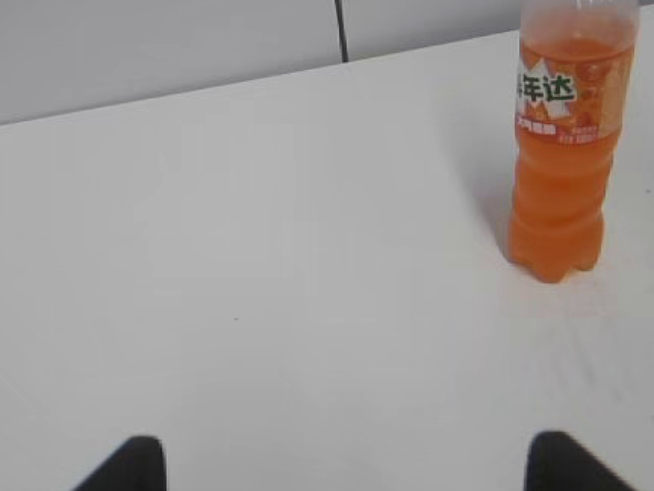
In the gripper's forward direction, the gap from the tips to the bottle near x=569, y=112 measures 304 millimeters.
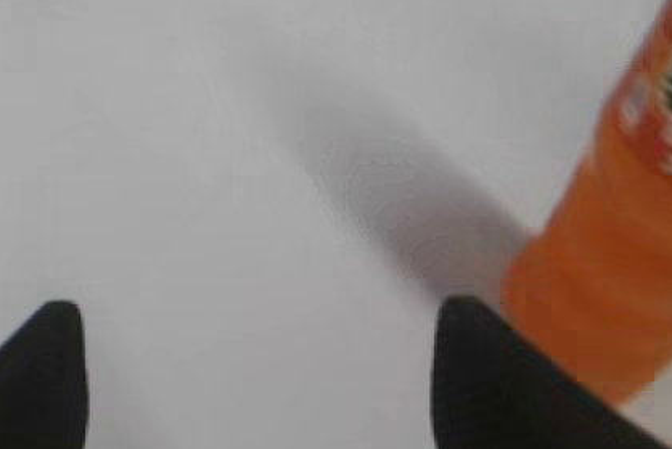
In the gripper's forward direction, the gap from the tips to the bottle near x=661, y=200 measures 102 millimeters.
